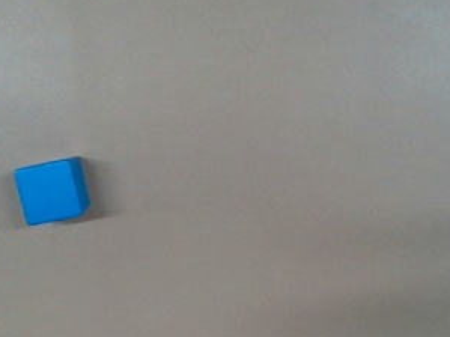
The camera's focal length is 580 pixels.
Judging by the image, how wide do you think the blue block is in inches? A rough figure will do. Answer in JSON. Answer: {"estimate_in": 2}
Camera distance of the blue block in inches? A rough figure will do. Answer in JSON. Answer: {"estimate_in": 19}
